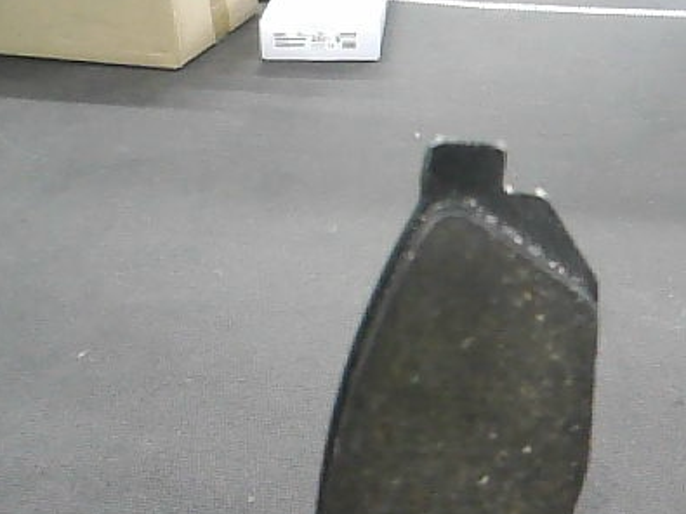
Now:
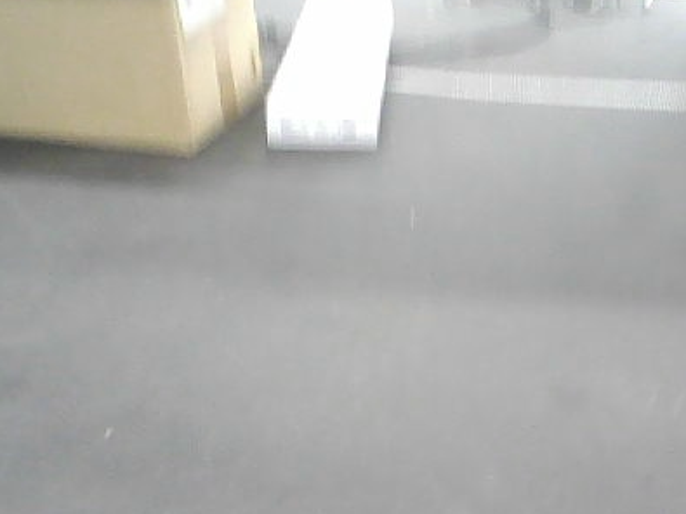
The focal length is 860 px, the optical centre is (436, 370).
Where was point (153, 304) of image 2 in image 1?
[134, 221]
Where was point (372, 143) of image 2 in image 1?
[374, 52]
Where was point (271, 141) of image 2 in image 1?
[265, 51]
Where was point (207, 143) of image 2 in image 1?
[195, 53]
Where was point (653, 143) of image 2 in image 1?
[678, 51]
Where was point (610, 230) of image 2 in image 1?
[632, 141]
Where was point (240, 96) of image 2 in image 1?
[232, 7]
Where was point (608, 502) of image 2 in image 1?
[635, 426]
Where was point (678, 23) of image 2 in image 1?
out of view
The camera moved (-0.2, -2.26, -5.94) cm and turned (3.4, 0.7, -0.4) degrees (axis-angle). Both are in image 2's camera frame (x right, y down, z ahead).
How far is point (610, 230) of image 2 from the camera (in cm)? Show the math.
In image 1: (632, 141)
Lens distortion: small
Without the rotation = (632, 141) rotated by (-3.4, -0.7, 0.4) degrees = (620, 197)
Parallax in y = 197 - 230 = -33 px
Pixels from centre = 197 - 370 = -173 px
Depth = (focal length * move down - pixels from centre * move ahead) / parallax = (860 * (-2.26) - (-173) * (-5.94)) / (-33) = (-1943.6 - 1027.62) / (-33) = -2971.22 / (-33) = 90.0 cm
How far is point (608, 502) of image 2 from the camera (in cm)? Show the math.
In image 1: (635, 426)
Lens distortion: small
Without the rotation = (635, 426) rotated by (-3.4, -0.7, 0.4) degrees = (624, 479)
Parallax in y = 479 - 502 = -23 px
Pixels from centre = 479 - 370 = 109 px
Depth = (focal length * move down - pixels from centre * move ahead) / parallax = (860 * (-2.26) - 109 * (-5.94)) / (-23) = (-1943.6 - (-647.46)) / (-23) = -1296.14 / (-23) = 56.4 cm
